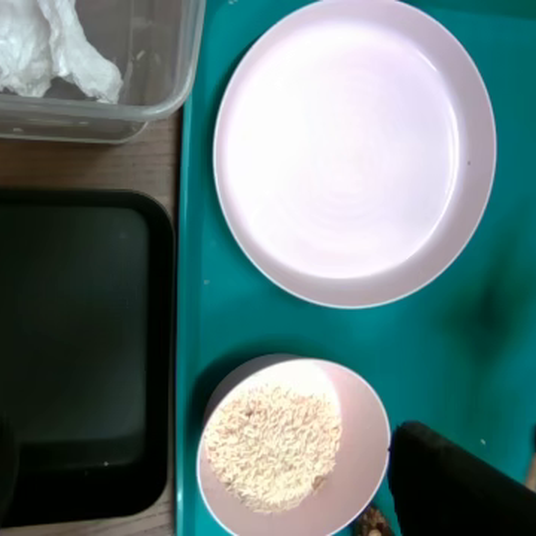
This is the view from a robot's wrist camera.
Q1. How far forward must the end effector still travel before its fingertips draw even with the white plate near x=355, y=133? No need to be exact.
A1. Approximately 24 cm.

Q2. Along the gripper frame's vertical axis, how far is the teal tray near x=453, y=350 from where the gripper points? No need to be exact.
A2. Down by 13 cm.

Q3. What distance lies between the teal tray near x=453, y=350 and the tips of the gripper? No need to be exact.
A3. Approximately 31 cm.

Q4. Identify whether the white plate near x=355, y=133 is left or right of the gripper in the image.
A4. Right.

